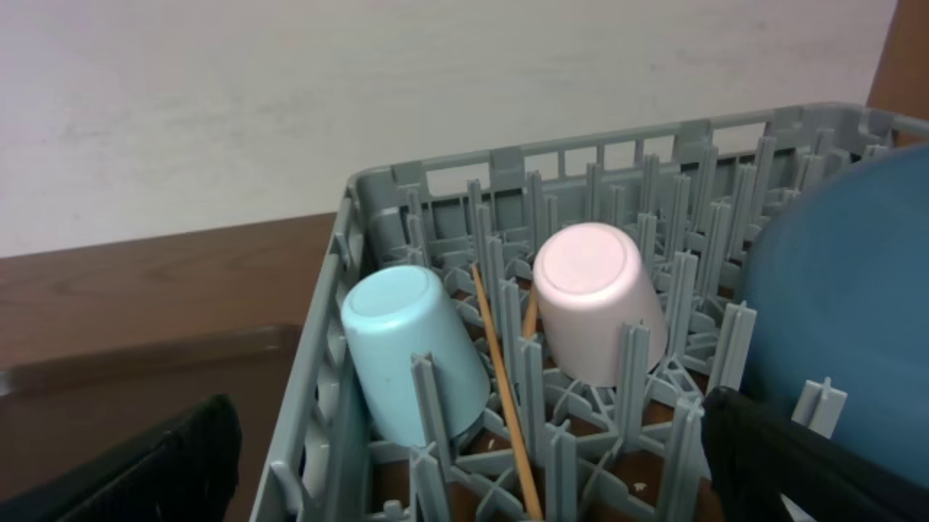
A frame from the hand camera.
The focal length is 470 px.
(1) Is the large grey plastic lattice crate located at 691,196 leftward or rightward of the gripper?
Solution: Right.
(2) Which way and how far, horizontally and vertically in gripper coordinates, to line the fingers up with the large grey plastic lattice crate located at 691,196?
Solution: 22.5 centimeters right, then 6.4 centimeters down.
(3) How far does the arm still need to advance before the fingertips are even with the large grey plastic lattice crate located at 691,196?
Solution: Approximately 37.5 centimeters.
